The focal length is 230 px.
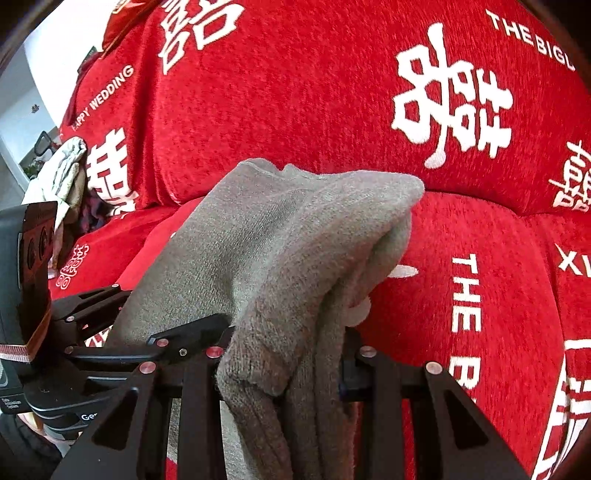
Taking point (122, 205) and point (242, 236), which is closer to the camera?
point (242, 236)

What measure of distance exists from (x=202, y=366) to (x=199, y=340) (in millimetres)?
49

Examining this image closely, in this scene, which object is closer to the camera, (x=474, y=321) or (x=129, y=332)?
(x=129, y=332)

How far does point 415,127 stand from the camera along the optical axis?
0.223 meters

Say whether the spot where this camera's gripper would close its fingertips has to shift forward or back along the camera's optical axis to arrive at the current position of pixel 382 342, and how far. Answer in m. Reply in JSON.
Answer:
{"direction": "forward", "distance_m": 0.043}

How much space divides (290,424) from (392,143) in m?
0.307

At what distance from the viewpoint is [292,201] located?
0.175 metres

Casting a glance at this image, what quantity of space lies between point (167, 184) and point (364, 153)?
0.441 meters

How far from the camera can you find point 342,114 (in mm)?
249

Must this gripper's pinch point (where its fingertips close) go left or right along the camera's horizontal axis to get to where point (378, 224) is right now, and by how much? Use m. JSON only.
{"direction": "right", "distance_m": 0.044}

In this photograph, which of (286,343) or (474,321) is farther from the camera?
(474,321)

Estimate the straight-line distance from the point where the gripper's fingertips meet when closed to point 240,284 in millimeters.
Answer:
38

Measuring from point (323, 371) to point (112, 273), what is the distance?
0.530m

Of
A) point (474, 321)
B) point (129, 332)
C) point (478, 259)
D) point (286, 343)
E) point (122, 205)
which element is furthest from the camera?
point (122, 205)

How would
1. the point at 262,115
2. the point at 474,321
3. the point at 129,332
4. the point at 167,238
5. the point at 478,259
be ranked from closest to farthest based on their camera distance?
the point at 129,332
the point at 474,321
the point at 478,259
the point at 262,115
the point at 167,238

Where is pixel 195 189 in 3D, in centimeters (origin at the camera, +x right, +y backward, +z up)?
(-20.8, -45.6, 13.6)

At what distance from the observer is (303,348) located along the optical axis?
3.40 inches

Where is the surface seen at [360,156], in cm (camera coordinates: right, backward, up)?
(9.7, -28.4, 13.2)

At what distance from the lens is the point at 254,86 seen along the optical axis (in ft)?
0.856

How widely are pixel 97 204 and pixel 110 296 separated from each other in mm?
709

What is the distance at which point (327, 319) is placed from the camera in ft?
0.313

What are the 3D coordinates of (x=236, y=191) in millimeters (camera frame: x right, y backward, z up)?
(-52, -213, 60)

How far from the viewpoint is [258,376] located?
72 millimetres

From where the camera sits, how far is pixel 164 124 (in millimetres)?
357

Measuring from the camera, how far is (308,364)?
0.085 meters

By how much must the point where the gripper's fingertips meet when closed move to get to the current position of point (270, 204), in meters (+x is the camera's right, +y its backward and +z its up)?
(-0.017, -0.052, 0.075)

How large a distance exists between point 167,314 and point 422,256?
24.9 centimetres
